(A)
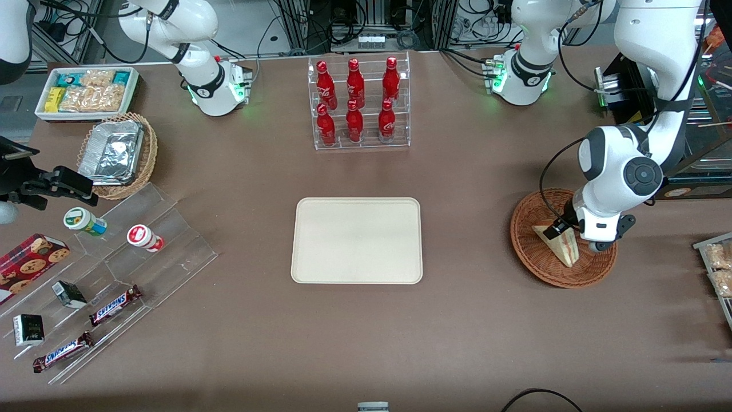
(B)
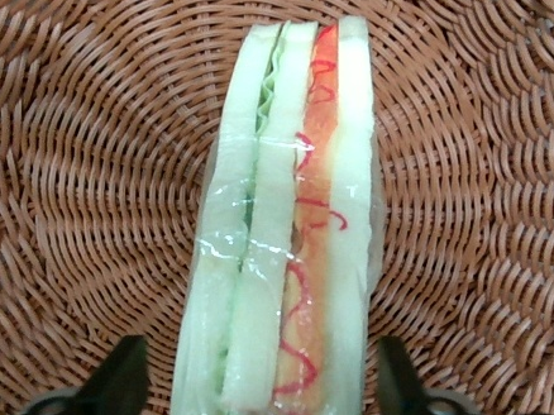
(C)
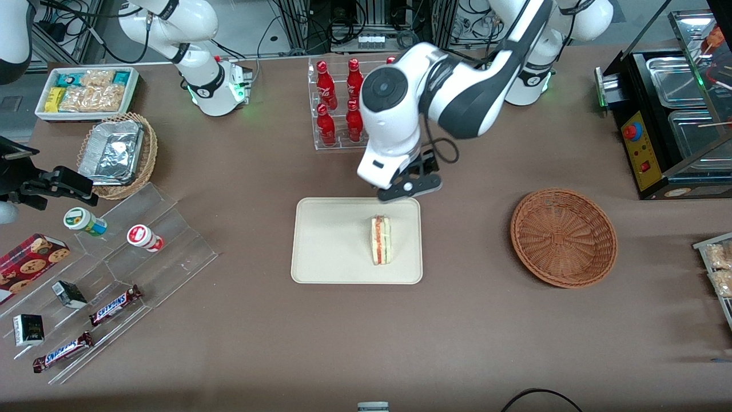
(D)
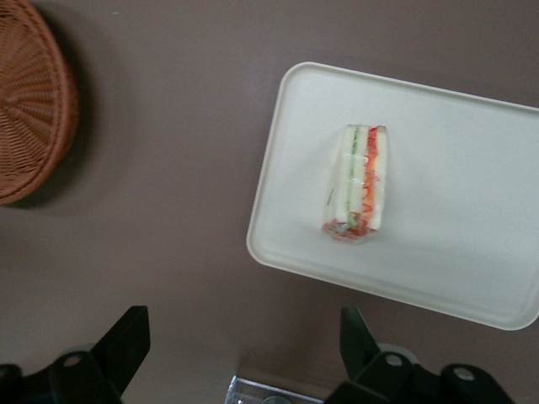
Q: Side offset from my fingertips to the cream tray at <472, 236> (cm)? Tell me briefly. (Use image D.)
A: Looks like 26.3 cm to the right.
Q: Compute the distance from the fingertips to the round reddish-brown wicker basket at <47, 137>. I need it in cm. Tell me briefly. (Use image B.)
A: approx 14.4 cm
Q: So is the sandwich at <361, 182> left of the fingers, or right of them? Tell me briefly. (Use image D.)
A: Hmm, right.
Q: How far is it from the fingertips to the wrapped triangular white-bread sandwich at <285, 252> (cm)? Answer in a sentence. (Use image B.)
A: That's about 4.8 cm.
